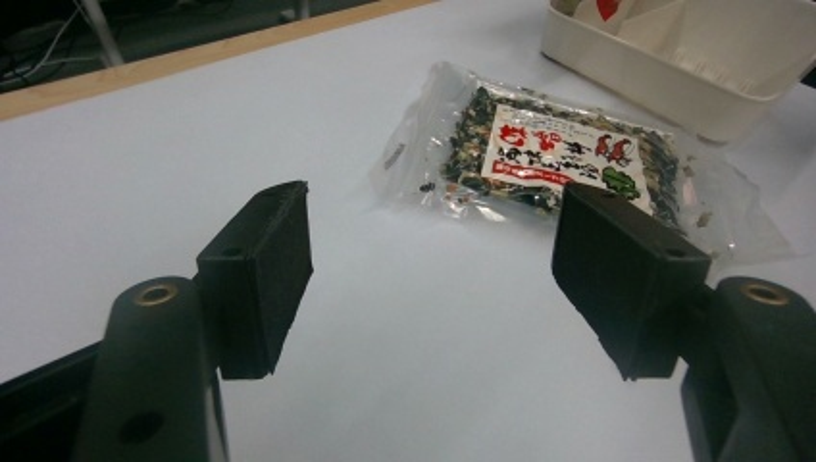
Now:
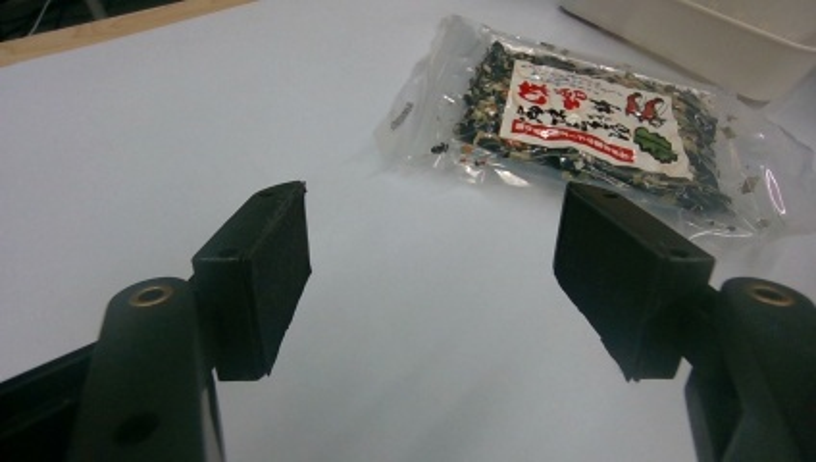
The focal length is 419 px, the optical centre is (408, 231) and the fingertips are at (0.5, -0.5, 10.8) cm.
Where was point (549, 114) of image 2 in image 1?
[526, 155]
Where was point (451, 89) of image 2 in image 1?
[438, 132]
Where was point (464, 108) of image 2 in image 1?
[450, 150]
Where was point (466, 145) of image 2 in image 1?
[451, 184]
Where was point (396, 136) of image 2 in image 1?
[389, 175]
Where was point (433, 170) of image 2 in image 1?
[422, 207]
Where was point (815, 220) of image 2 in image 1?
[757, 252]
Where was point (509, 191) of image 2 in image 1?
[489, 226]
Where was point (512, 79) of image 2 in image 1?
[494, 123]
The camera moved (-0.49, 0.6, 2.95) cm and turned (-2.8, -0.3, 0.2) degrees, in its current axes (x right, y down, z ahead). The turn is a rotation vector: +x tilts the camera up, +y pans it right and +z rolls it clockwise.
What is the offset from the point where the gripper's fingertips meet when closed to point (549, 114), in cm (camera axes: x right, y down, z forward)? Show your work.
In image 1: (526, 155)
Lens distortion: small
Without the rotation = (526, 155) rotated by (2.8, 0.3, -0.2) degrees = (529, 133)
Parallax in x = 529 - 549 = -20 px
Pixels from centre = 529 - 408 = 121 px
Depth = (focal length * move right - pixels from centre * move ahead) / parallax = (419 * (-0.49) - 121 * 2.95) / (-20) = (-205.31 - 356.95) / (-20) = -562.26 / (-20) = 28.1 cm
Right of the camera = (x - centre x) * depth / focal length = (549 - 408) * 28.1 / 419 = 9.5 cm
Down from the camera = (y - centre y) * depth / focal length = (114 - 231) * 28.1 / 419 = -7.8 cm
From the fingertips = (right, down, depth) - fingertips = (9.5, -7.8, 28.1) - (0.5, -0.5, 10.8) = (9.0, -7.3, 17.3) cm
Would closing now pinch that exact spot? no
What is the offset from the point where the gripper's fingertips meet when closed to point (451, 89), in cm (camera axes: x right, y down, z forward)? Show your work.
In image 1: (438, 132)
Lens distortion: small
Without the rotation = (438, 132) rotated by (2.8, 0.3, -0.2) degrees = (440, 110)
Parallax in y = 110 - 89 = 21 px
Pixels from centre = 110 - 231 = -121 px
Depth = (focal length * move down - pixels from centre * move ahead) / parallax = (419 * 0.6 - (-121) * 2.95) / 21 = (251.4 - (-356.95)) / 21 = 608.35 / 21 = 29.0 cm
Right of the camera = (x - centre x) * depth / focal length = (451 - 408) * 29.0 / 419 = 3.0 cm
Down from the camera = (y - centre y) * depth / focal length = (89 - 231) * 29.0 / 419 = -9.8 cm
From the fingertips = (right, down, depth) - fingertips = (3.0, -9.8, 29.0) - (0.5, -0.5, 10.8) = (2.5, -9.3, 18.2) cm
Would closing now pinch that exact spot? no
